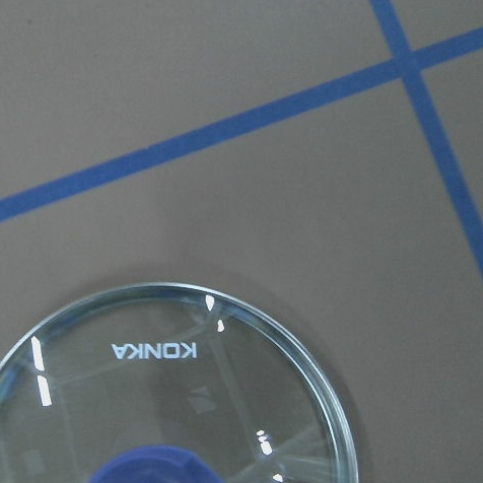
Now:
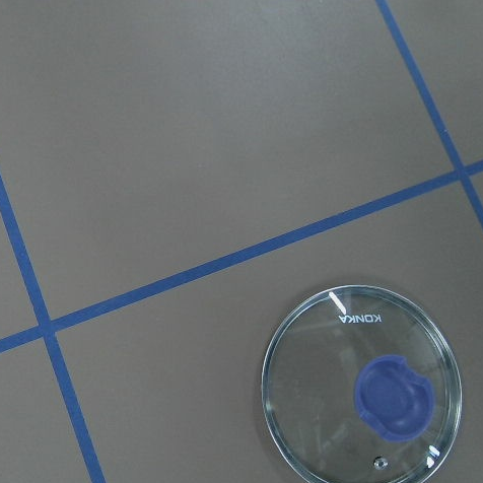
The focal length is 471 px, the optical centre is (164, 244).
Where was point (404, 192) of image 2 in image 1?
[281, 102]
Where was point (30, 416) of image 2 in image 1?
out of view
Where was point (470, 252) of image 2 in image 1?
[408, 221]
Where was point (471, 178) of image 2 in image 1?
[424, 73]
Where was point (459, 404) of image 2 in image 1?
out of view
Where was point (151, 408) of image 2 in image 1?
out of view
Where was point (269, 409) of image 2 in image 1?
out of view
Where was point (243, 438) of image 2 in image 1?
out of view
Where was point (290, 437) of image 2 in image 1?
out of view
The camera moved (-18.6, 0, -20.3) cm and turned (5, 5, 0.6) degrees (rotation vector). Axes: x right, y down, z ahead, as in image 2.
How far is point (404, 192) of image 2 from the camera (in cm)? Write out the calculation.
Match in image 1: (281, 102)
Lens distortion: small
With the camera's turn undone = (281, 102) rotated by (-5, -5, -0.6) degrees = (235, 147)
Shift in x = 235 − 404 = -169 px
Pixels from centre = 235 − 164 = 71 px
Depth = (focal length × move right − pixels from centre × move ahead) ÷ shift = (471 × (-18.6) − 71 × (-20.3)) ÷ (-169) = (-8760.6 − (-1441.3)) ÷ (-169) = -7319.3 ÷ (-169) = 43.3 cm
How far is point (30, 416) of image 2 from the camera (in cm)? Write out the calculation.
Match in image 1: out of view, so can't triangulate
Depth by eye ≈ 37.4 cm
